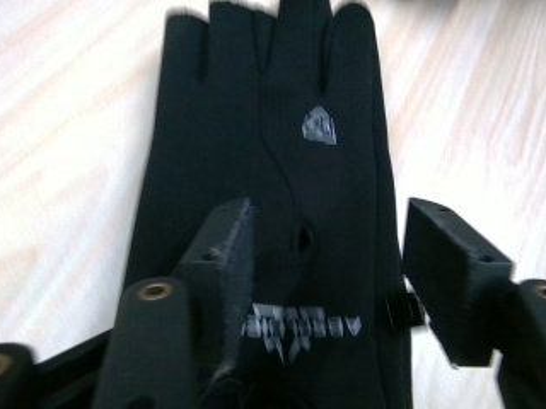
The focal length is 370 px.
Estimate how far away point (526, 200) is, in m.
0.187
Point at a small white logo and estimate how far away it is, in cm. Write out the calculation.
Position in the image: (318, 125)
Edge pixels: (302, 125), (333, 125)
Apparent size = 333 - 302 = 31 px
True size ≈ 1.5 cm
Distance from the camera = focal length · true size / apparent size = 370 · 1.5 / 31 = 17.9 cm
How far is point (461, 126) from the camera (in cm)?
20.0
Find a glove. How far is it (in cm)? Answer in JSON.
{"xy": [270, 128], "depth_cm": 17.1}
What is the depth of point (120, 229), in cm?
15.3
